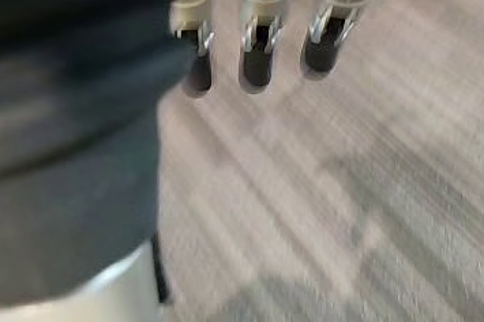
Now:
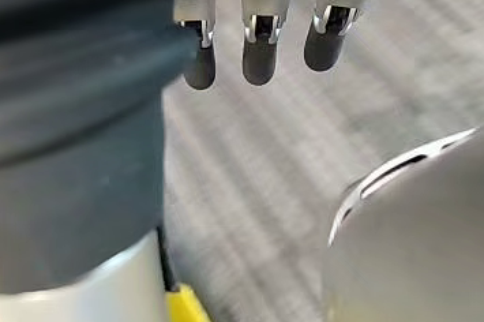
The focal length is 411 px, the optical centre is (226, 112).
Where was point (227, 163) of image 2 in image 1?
[400, 241]
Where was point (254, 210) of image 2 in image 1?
[454, 306]
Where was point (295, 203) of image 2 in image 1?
out of view
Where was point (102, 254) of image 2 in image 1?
on the gripper
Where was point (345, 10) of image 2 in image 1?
on the gripper
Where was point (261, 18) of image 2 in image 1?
on the gripper
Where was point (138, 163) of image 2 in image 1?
on the gripper
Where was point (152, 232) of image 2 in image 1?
on the gripper
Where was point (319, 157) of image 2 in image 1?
out of view
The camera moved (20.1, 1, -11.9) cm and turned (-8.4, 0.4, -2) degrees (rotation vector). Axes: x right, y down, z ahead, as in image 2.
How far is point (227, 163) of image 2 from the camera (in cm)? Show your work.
In image 1: (400, 241)
Lens distortion: small
Corrected for the turn = (400, 241) rotated by (8.4, -0.4, 2) degrees = (387, 183)
Parallax in x = 387 - 227 = 160 px
Pixels from centre = 387 - 226 = 161 px
Depth = (focal length · move right - pixels from centre · move ahead) / parallax = (411 · 20.1 - 161 · (-11.9)) / 160 = (8261.1 - (-1915.9)) / 160 = 10177 / 160 = 63.6 cm
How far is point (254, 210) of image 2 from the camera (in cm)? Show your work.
In image 1: (454, 306)
Lens distortion: small
Corrected for the turn = (454, 306) rotated by (8.4, -0.4, 2) degrees = (432, 243)
Parallax in x = 432 - 254 = 178 px
Pixels from centre = 432 - 226 = 206 px
Depth = (focal length · move right - pixels from centre · move ahead) / parallax = (411 · 20.1 - 206 · (-11.9)) / 178 = (8261.1 - (-2451.4)) / 178 = 10712.5 / 178 = 60.2 cm
